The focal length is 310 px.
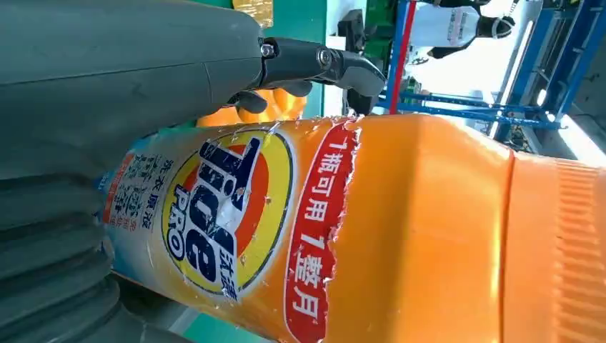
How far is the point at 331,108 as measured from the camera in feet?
3.237

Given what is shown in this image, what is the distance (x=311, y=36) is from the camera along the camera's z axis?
0.756m
